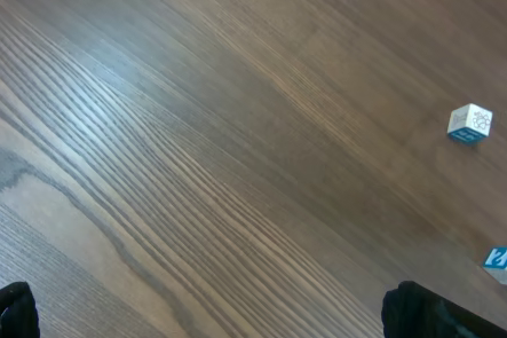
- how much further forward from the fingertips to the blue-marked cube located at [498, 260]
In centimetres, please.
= 25
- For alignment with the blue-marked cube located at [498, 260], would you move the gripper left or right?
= right
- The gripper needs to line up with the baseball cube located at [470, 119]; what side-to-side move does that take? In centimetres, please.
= right 29
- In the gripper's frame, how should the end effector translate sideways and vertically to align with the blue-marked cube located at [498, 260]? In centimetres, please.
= right 31 / down 20
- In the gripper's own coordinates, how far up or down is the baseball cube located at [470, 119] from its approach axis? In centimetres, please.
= down 6
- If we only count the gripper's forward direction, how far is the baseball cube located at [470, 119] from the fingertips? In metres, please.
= 0.33
